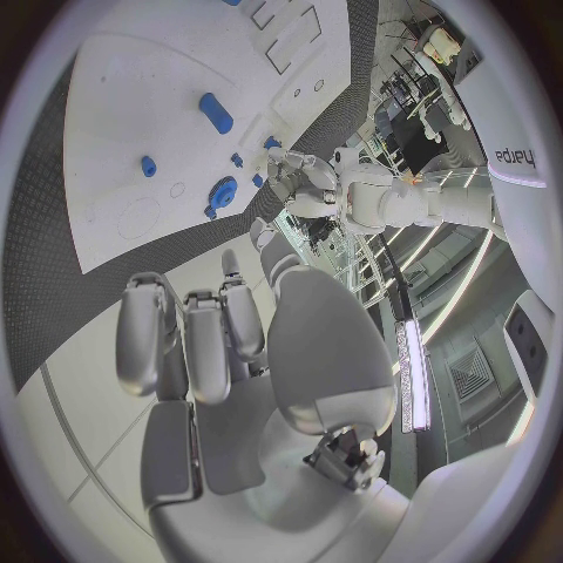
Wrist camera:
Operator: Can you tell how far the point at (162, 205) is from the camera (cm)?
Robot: The distance between the lens and the point at (162, 205) is 18.4 cm.
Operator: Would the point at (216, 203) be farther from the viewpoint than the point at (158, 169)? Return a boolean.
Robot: True
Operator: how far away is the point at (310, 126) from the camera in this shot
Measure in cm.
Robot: The camera's distance to the point at (310, 126) comes out to 29.1 cm.
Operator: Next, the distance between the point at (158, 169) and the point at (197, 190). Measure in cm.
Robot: The 3D distance between the point at (158, 169) and the point at (197, 190) comes to 9.1 cm.
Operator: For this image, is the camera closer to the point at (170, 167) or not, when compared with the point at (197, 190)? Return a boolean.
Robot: True
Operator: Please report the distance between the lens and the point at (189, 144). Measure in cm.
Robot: The point at (189, 144) lies at roughly 14.4 cm from the camera.
